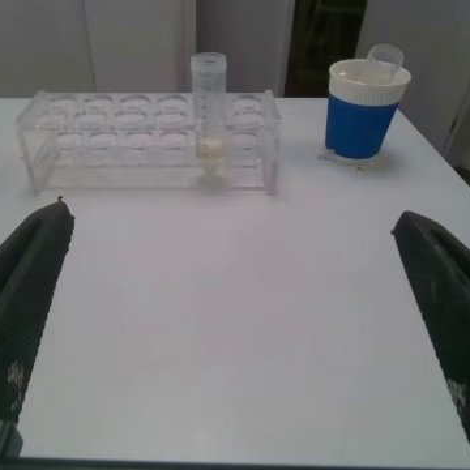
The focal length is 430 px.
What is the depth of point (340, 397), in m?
0.248
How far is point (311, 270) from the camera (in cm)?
32.9
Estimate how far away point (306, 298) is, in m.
0.308
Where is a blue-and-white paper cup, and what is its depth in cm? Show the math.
Location: (362, 102)
Edge pixels: (350, 161), (371, 65)
Span in pixels = sqrt((371 - 350)^2 + (161 - 65)^2) = 98 px
True span: about 9.9 cm
Distance = focal length * true span / span in pixels = 430 * 9.9 / 98 = 43.4 cm
